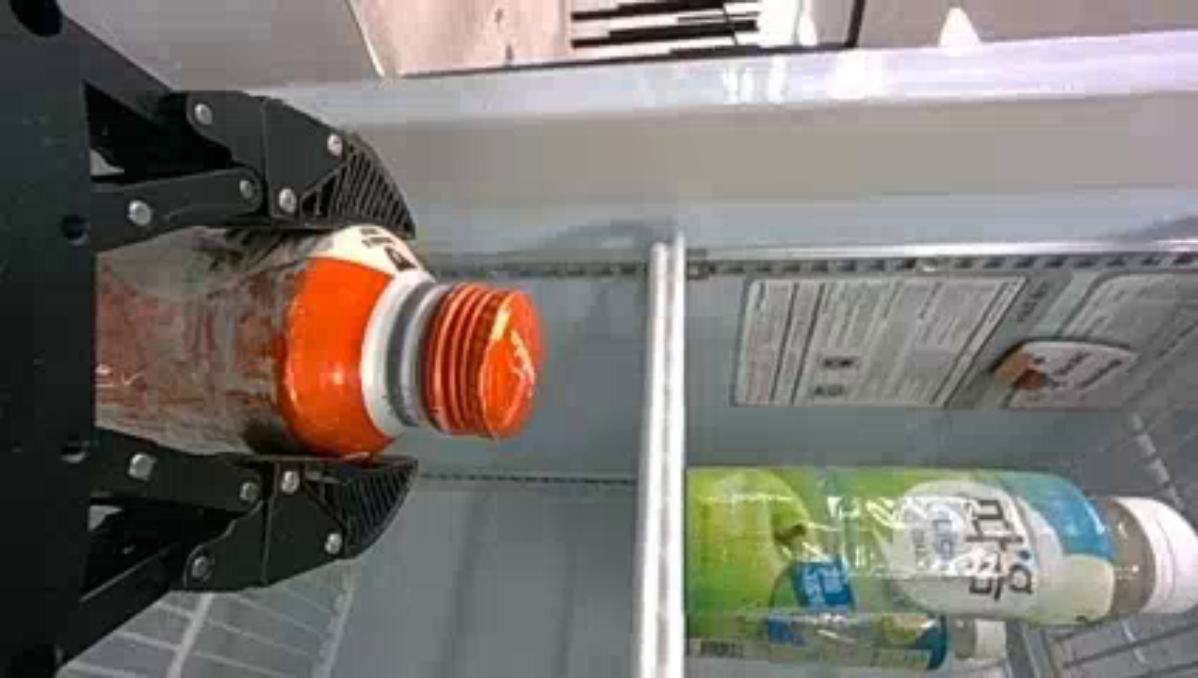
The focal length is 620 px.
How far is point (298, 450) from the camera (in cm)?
14.6
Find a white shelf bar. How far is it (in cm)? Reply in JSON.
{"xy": [659, 625], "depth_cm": 18.3}
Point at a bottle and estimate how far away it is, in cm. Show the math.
Position in the image: (987, 543)
Endpoints: (940, 614), (943, 470)
Apparent size = √((943 − 940)² + (614 − 470)²) = 144 px
Physical size ≈ 5.0 cm
Distance from the camera = focal length × physical size / apparent size = 620 × 5.0 / 144 = 21.5 cm
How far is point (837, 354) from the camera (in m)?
0.38
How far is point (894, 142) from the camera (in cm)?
25.5
